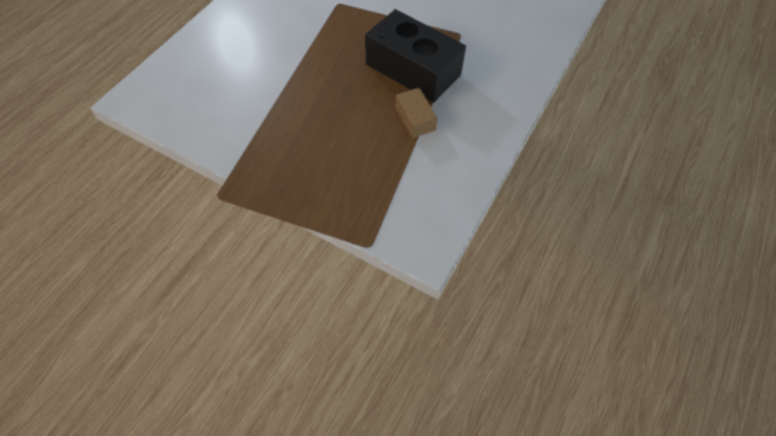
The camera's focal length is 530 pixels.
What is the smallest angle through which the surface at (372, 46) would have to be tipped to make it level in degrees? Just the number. 89
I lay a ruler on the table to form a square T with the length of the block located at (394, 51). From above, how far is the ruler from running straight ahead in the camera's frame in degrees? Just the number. 38
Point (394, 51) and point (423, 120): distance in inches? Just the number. 5
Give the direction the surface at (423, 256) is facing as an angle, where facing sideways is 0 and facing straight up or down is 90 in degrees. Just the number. 90
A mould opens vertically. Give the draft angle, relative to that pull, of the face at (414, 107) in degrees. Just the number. 90
